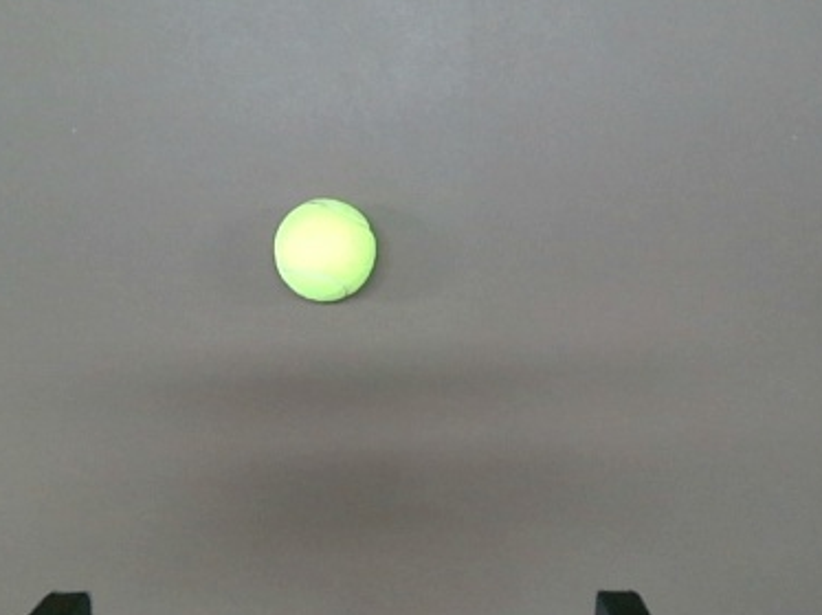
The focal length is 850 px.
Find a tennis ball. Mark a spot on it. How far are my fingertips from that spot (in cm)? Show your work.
Where the fingertips would meet: at (346, 606), depth ≈ 16.4 cm
Tennis ball: at (321, 236), depth ≈ 53.8 cm
Ahead = object depth − fingertip depth = 53.8 − 16.4 = 37.4 cm
Right of the fingertips ≈ -3.9 cm
Down from the fingertips ≈ -9.3 cm
Straight-line distance = √(ahead² + right² + down²) = √(37.4² + (-3.9)² + (-9.3)²) = 38.7 cm
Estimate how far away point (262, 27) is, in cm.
57.1
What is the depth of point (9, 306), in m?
0.60
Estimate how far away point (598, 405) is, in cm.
60.2
